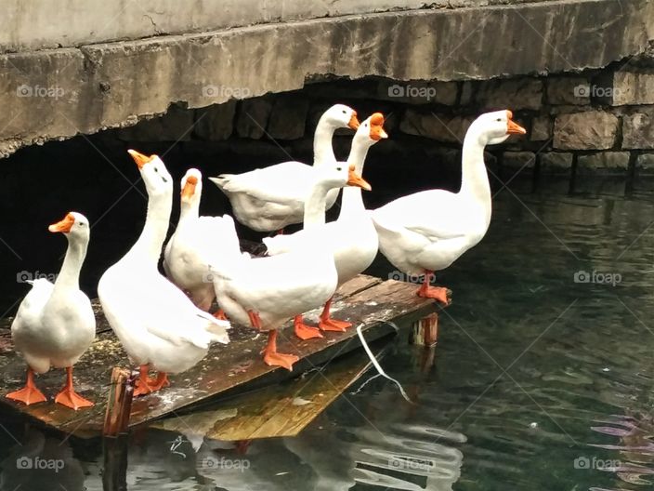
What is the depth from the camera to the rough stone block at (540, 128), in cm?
1328.1
